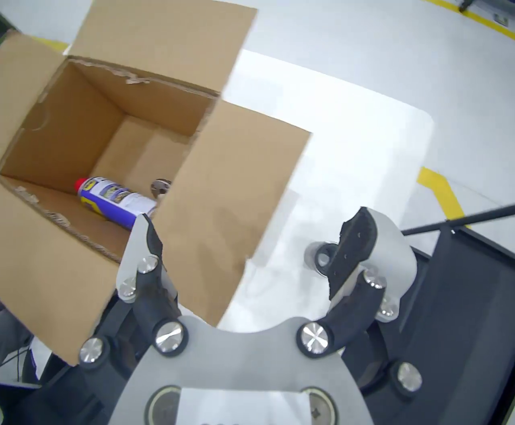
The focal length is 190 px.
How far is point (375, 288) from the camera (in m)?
0.066
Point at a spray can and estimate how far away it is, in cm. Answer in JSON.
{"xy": [108, 198], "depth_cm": 31.9}
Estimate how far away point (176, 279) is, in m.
0.199
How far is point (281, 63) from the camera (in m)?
0.426
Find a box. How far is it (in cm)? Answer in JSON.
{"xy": [131, 110], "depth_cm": 39.5}
